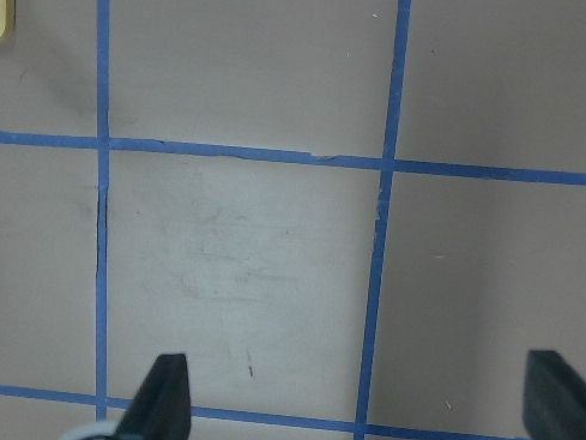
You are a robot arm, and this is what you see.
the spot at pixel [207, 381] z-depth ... 50.7 cm
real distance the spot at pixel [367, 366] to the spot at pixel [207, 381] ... 14.4 cm
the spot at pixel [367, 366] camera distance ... 48.9 cm
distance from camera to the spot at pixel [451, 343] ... 47.7 cm
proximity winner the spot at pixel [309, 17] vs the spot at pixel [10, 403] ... the spot at pixel [309, 17]
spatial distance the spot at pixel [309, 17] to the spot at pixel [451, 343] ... 29.5 cm
